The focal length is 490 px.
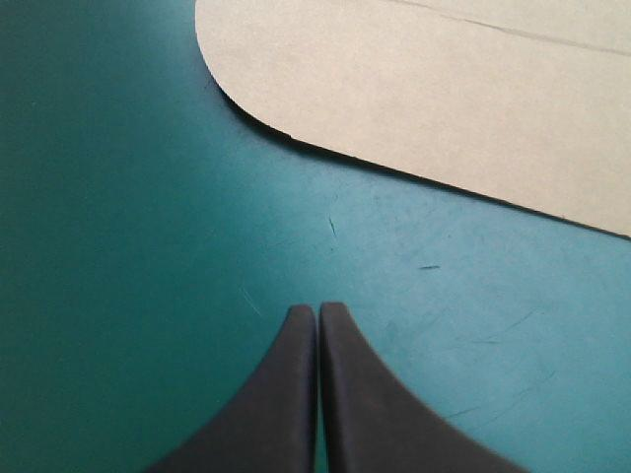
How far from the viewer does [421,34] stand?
0.891 feet

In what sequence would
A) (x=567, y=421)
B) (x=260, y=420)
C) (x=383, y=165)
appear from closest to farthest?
(x=260, y=420) < (x=567, y=421) < (x=383, y=165)

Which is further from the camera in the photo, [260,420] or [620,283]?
[620,283]

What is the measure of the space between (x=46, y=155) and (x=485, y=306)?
0.832 feet

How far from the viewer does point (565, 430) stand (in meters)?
0.191

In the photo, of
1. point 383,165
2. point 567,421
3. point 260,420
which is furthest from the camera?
point 383,165

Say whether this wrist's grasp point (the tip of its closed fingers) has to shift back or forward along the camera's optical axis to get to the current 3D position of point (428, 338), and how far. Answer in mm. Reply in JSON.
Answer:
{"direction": "forward", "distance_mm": 93}

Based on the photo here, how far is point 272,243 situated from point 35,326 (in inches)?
5.01

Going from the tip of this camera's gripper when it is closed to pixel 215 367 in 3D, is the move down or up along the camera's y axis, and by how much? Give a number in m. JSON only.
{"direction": "down", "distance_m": 0.040}

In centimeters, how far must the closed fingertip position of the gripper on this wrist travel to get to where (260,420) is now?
5.0

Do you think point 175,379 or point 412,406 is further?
point 175,379

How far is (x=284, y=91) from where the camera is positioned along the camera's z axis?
275mm

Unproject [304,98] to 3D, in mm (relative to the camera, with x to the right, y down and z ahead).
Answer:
(-4, -63, 270)

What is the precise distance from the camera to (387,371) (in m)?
0.086

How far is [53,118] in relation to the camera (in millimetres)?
297

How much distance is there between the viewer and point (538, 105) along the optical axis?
243 mm

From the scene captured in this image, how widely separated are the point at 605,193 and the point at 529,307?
64 mm

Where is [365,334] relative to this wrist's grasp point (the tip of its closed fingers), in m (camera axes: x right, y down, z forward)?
(0.022, 0.023, 0.098)

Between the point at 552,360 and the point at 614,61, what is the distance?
15.1 centimetres

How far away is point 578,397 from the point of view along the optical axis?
19.4cm

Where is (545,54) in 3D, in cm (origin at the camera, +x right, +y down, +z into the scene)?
(12.0, -8.1, 25.3)

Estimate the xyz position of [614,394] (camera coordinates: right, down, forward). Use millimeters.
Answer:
(119, 72, 193)

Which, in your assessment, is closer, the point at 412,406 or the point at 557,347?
the point at 412,406

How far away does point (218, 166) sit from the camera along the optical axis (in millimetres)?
265

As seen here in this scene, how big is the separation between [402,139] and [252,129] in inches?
3.22

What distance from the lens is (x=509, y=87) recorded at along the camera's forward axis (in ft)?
0.820
